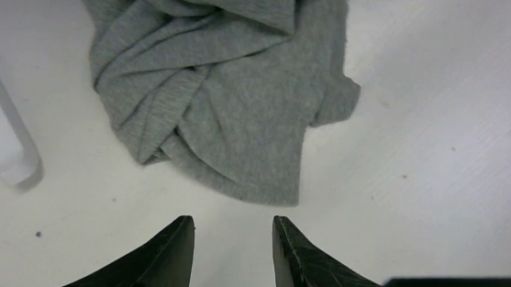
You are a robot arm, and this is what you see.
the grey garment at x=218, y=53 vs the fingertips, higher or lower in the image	Higher.
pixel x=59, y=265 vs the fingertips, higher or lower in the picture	Lower.
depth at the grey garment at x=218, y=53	0.261 metres.
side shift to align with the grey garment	Left 0.013 metres.
